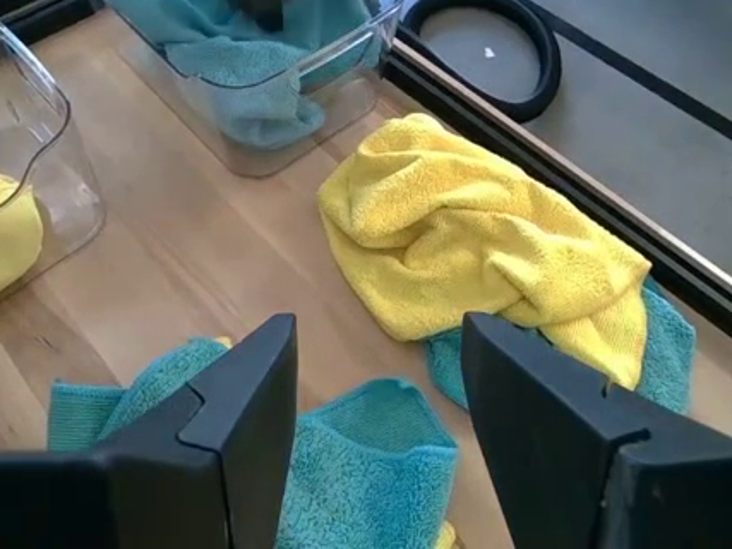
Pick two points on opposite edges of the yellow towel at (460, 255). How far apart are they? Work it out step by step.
True span ≈ 23.4 cm
Edges: (328, 179), (642, 359)
Span in the image = √((642 − 328)² + (359 − 179)²) = 362 px
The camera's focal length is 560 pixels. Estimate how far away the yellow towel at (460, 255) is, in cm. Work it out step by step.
Depth = focal length × true span / span in the image = 560 × 23.4 / 362 = 36.2 cm
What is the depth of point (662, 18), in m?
1.892
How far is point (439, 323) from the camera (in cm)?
34.7
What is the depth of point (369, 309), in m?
0.369
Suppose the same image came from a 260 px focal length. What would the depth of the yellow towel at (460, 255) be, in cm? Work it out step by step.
Depth = focal length × true span / span in the image = 260 × 23.4 / 362 = 16.8 cm
